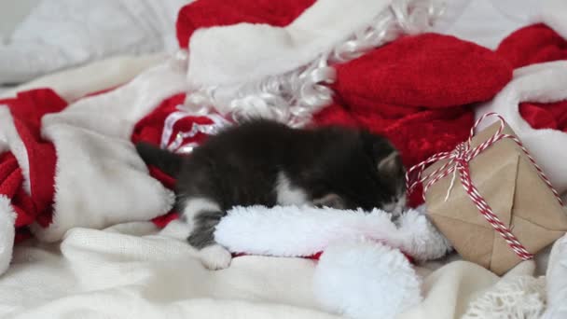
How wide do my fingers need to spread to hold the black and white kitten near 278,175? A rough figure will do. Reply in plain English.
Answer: About 0.07 m, judging by the image.
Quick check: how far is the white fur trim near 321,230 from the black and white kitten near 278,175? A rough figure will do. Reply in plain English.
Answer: I get 0.08 m.
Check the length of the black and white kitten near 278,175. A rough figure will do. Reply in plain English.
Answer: Roughly 0.20 m at its longest.
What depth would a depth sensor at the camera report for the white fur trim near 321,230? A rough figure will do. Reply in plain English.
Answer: Looks like 0.62 m.
